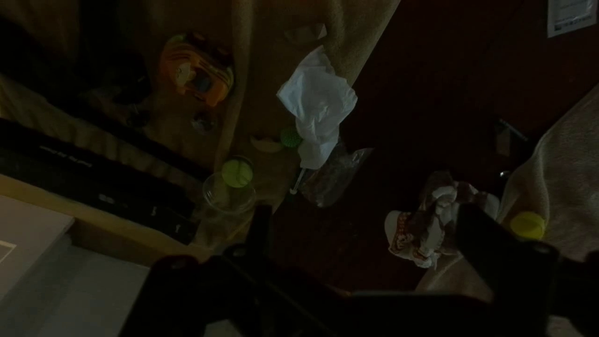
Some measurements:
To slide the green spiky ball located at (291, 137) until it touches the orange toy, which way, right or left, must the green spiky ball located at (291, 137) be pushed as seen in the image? left
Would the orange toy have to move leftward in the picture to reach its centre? no
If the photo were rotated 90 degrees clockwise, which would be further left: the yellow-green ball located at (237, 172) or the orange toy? the yellow-green ball
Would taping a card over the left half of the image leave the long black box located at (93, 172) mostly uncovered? no
